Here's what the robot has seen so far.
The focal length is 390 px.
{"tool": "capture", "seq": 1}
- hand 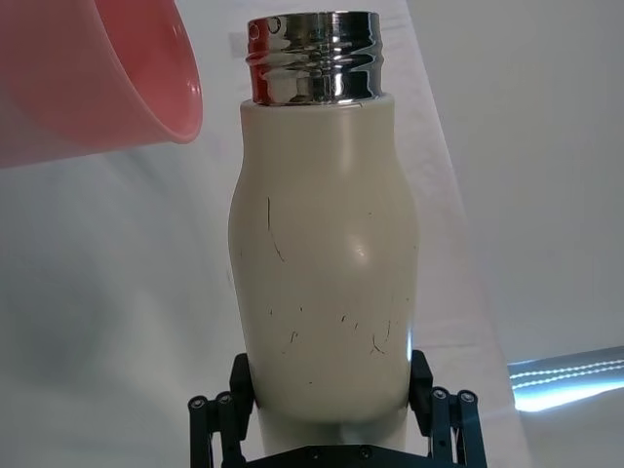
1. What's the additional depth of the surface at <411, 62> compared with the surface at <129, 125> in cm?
53.0 centimeters.
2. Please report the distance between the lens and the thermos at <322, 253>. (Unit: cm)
11.3 centimeters.
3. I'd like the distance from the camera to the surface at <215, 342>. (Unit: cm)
32.6 centimeters.
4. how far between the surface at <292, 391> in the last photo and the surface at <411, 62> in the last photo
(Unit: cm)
63.4 centimeters.
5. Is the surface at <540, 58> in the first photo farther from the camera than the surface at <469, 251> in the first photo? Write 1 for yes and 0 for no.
1
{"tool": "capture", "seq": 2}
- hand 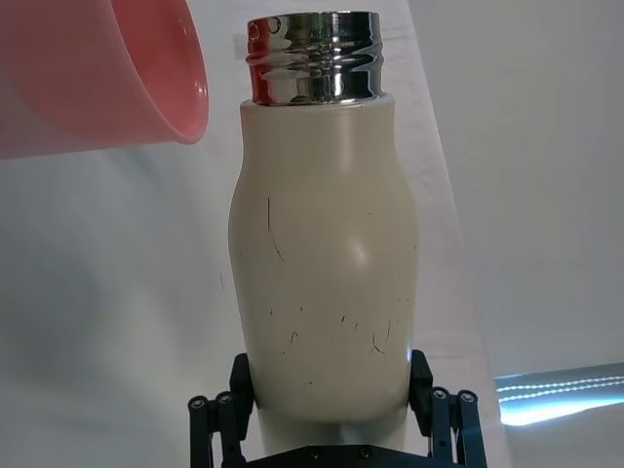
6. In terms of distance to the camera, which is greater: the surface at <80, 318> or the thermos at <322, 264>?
The surface at <80, 318>.
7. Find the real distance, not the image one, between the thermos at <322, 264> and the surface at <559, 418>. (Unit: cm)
88.3 centimeters.
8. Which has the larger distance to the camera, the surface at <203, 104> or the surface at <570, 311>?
The surface at <570, 311>.
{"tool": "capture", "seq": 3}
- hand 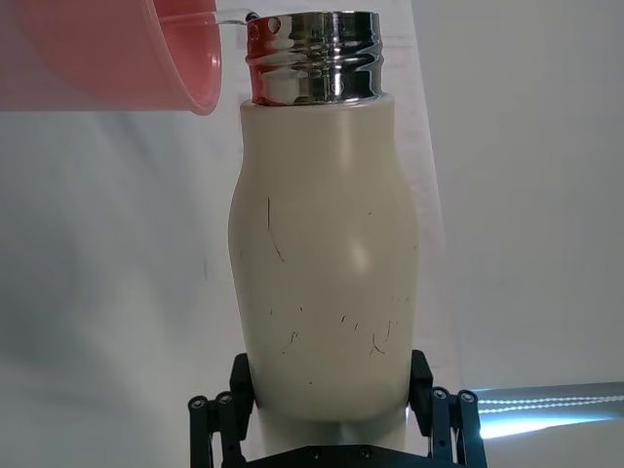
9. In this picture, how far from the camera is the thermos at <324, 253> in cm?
11.2 centimeters.
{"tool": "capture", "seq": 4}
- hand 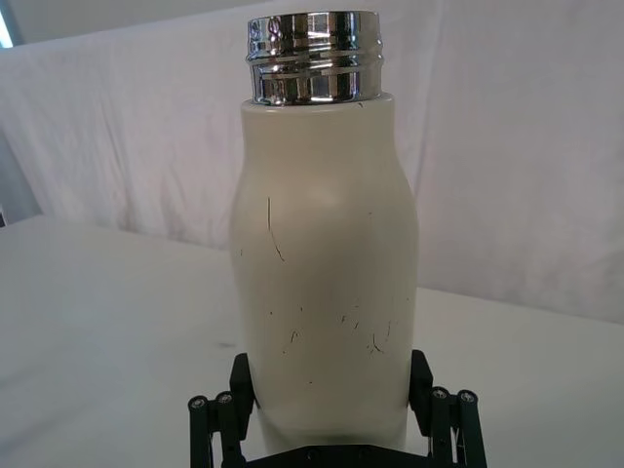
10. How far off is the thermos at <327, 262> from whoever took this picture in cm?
11.3 centimeters.
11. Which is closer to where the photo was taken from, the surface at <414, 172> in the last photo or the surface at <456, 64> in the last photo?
The surface at <456, 64> in the last photo.
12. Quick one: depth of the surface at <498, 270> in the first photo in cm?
74.6 centimeters.
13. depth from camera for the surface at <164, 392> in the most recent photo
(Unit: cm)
31.9 centimeters.
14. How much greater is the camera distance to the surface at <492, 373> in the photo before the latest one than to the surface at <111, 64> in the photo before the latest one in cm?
68.2 centimeters.
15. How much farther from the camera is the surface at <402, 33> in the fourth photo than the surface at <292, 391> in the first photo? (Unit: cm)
25.6 centimeters.
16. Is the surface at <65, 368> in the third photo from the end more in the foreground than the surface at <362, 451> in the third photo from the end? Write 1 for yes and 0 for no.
0
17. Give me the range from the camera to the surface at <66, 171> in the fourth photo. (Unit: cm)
76.7 centimeters.
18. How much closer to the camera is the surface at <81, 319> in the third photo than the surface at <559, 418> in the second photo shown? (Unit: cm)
58.1 centimeters.
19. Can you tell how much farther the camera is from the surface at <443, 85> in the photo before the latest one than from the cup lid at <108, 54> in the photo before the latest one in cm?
61.7 centimeters.
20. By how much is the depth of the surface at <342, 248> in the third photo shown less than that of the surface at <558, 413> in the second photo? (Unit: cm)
65.2 centimeters.
